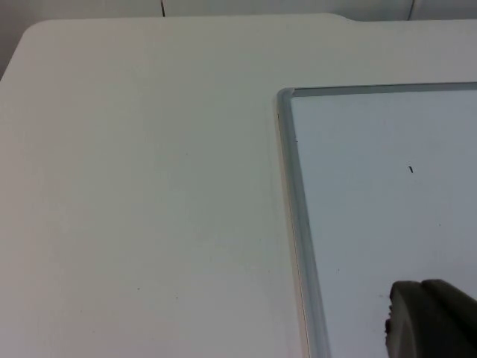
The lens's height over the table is 376 mm.
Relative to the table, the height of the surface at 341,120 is 0 mm.
